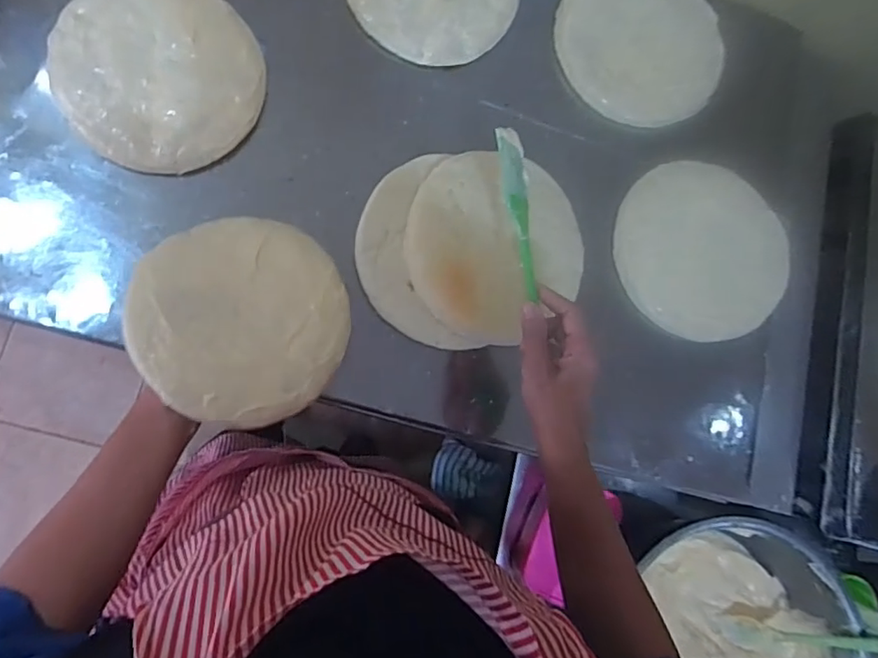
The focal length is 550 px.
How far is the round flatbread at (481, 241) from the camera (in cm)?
57.9
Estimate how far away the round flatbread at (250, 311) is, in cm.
50.6
